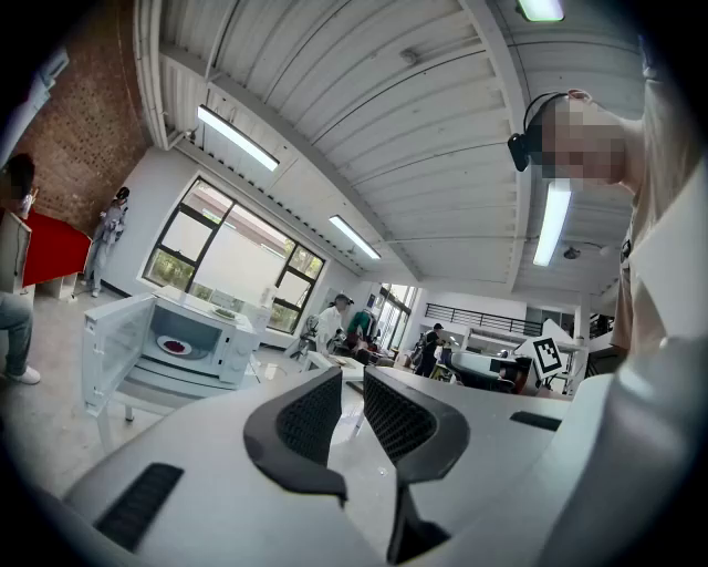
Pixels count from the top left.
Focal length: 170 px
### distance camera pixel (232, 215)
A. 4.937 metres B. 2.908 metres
B.

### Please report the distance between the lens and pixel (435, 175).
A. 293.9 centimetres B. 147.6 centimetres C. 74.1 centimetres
B.

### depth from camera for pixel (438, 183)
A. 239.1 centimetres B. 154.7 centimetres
B.

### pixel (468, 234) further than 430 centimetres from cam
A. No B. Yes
A.

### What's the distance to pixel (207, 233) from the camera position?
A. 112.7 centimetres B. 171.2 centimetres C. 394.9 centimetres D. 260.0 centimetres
D.

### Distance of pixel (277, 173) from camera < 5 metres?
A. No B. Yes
B.

